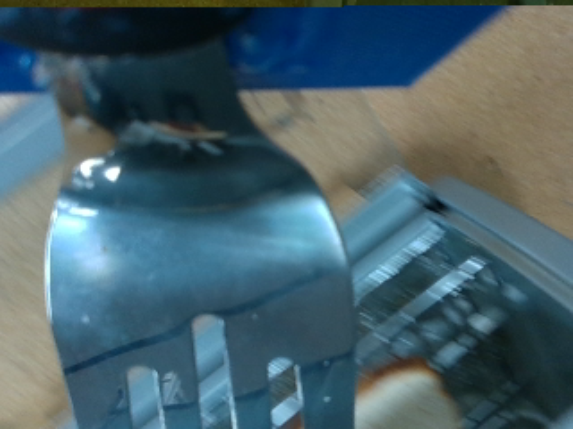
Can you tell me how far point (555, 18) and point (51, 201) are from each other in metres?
0.381

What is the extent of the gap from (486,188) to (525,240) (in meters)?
0.179

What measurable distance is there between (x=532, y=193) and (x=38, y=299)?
0.394m

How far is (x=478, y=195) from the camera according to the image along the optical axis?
31.7cm

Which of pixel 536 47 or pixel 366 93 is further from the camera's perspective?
pixel 536 47

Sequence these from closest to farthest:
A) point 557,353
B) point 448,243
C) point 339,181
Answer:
point 557,353, point 448,243, point 339,181

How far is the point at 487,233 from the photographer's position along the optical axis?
11.84 inches

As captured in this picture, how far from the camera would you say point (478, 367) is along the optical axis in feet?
1.336

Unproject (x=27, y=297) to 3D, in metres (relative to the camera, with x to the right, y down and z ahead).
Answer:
(-0.170, 0.054, 0.351)

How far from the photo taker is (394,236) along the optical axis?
0.340m

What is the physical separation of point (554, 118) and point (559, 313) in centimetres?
23.6

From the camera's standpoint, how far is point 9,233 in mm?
332

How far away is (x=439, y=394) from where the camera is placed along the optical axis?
0.306m

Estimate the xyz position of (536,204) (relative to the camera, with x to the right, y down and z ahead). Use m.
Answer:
(0.210, -0.007, 0.480)

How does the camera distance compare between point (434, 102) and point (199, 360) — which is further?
point (434, 102)

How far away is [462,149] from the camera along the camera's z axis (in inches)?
16.96

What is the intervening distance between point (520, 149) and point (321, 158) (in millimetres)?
177

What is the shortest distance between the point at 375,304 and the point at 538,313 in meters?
0.105

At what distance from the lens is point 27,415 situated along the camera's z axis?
0.381 meters

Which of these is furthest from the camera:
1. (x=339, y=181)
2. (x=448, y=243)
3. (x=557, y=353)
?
(x=339, y=181)

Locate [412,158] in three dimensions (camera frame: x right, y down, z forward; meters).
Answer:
(0.090, -0.041, 0.417)

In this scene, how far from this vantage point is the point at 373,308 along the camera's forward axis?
367mm

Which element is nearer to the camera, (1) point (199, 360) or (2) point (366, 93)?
(1) point (199, 360)
